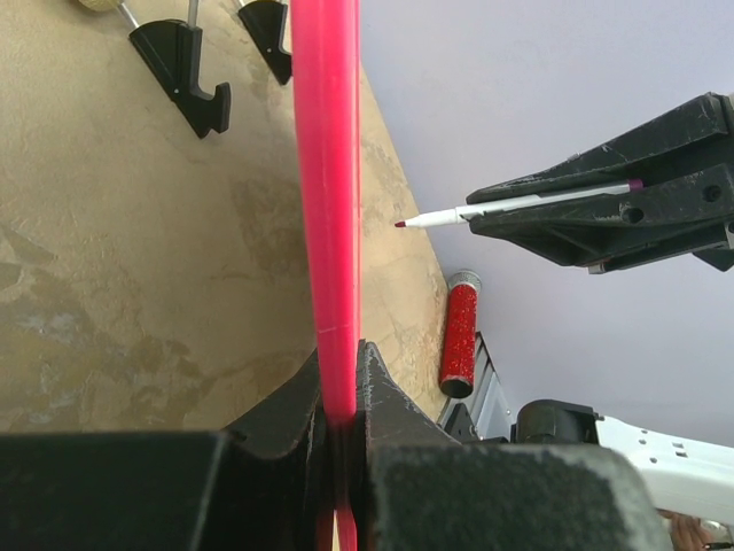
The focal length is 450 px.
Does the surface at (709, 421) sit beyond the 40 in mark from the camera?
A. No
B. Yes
A
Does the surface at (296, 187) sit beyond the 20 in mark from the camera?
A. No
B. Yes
A
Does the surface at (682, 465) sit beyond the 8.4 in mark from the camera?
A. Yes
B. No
A
